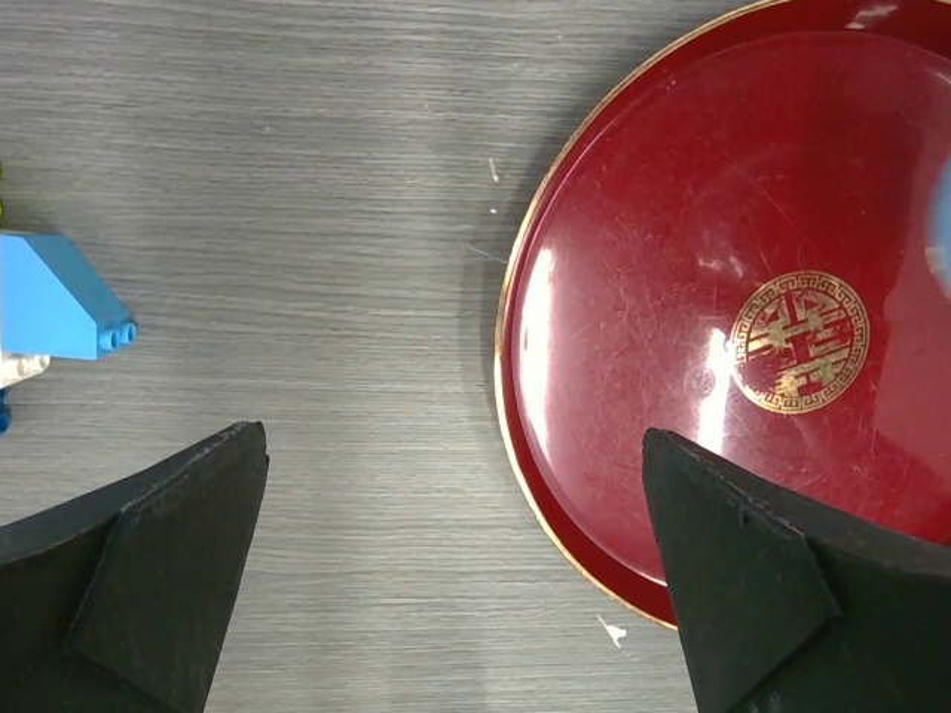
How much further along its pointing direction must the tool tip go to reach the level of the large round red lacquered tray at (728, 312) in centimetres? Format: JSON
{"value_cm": 13.1}
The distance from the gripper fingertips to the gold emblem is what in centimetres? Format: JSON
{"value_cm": 23.3}
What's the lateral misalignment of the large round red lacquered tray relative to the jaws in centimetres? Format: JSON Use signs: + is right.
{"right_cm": 12.9}
